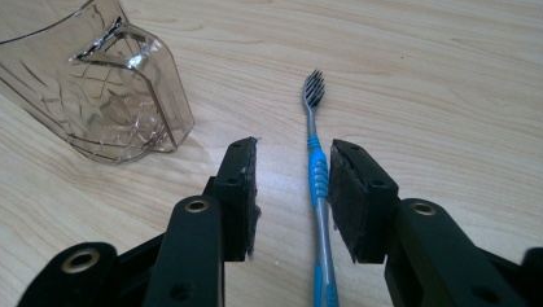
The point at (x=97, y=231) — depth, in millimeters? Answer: The depth is 171 mm.
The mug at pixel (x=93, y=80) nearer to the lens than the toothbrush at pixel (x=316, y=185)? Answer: Yes.
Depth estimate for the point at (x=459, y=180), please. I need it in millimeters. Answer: Its depth is about 175 mm.
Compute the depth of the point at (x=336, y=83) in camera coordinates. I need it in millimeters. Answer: About 224 mm.
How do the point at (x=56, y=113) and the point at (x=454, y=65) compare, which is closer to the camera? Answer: Pretty sure it's the point at (x=56, y=113).
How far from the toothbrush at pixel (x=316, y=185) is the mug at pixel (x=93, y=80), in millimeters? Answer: Best guess: 128 mm.
